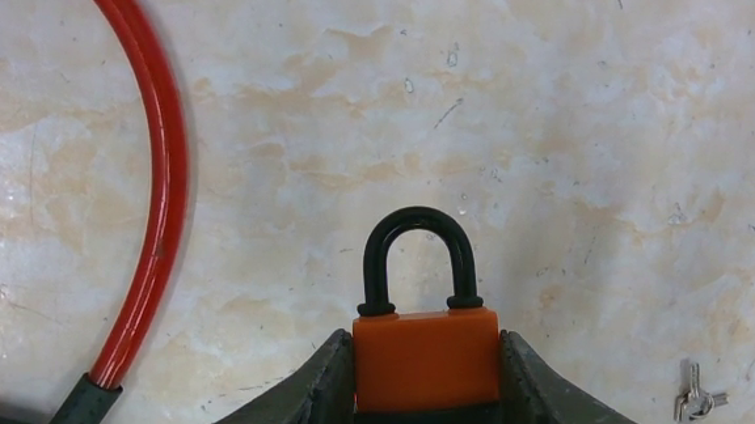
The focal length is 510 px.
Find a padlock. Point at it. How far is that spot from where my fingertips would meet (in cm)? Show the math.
Where the fingertips would meet: pixel (429, 344), depth ≈ 14.9 cm
Padlock: pixel (426, 365), depth ≈ 13.9 cm
Ahead = object depth - fingertip depth = 13.9 - 14.9 = -1.0 cm
Right of the fingertips ≈ -0.1 cm
Down from the fingertips ≈ 0.5 cm
Straight-line distance = √(ahead² + right² + down²) = √((-1.0)² + (-0.1)² + 0.5²) = 1.1 cm
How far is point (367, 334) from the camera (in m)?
0.138
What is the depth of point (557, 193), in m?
0.264
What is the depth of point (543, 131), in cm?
25.5
